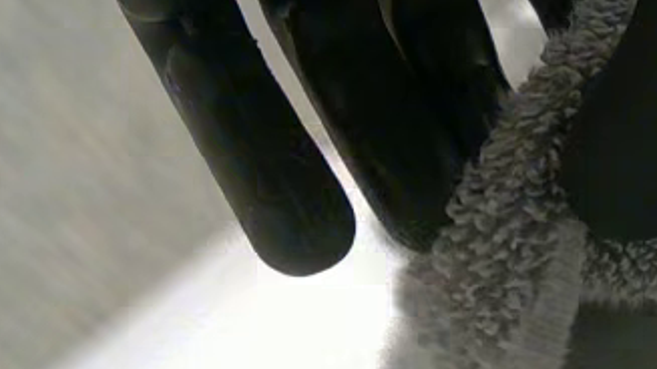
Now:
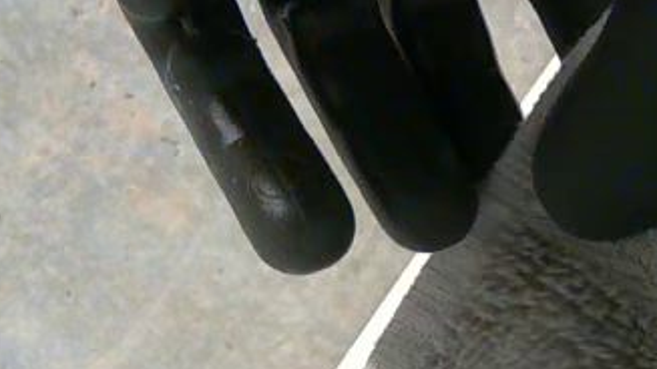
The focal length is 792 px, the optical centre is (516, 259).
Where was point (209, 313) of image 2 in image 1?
out of view
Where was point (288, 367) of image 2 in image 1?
[43, 330]
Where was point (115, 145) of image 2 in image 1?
out of view
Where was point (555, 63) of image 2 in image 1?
hidden
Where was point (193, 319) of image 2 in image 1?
out of view
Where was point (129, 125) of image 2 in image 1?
out of view
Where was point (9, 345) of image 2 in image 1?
out of view
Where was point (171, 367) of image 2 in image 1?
out of view
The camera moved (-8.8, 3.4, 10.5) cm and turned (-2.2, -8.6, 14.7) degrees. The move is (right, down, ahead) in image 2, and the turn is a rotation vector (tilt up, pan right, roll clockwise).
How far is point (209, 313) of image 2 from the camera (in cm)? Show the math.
Same point in image 1: out of view, so can't triangulate
Depth by eye ~ 50.4 cm
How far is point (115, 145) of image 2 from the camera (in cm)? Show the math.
Same point in image 1: out of view, so can't triangulate
Depth by eye ~ 47.2 cm
